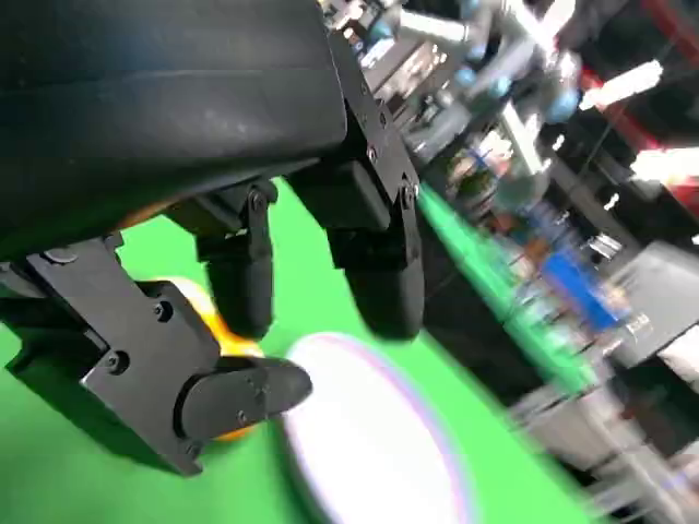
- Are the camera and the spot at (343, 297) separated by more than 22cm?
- yes
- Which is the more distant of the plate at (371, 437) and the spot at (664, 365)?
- the spot at (664, 365)
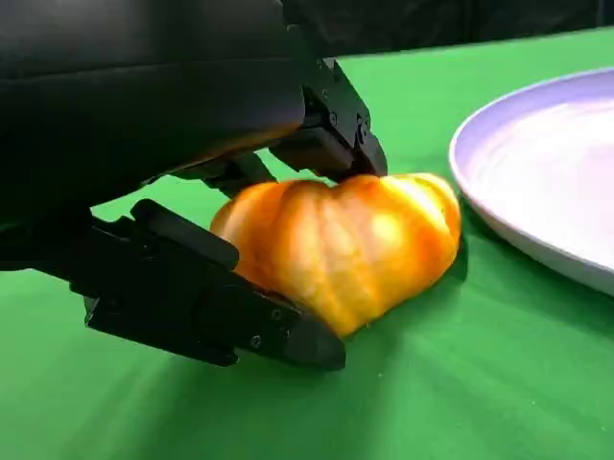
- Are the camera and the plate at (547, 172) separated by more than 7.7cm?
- yes
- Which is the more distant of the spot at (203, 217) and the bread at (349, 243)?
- the spot at (203, 217)
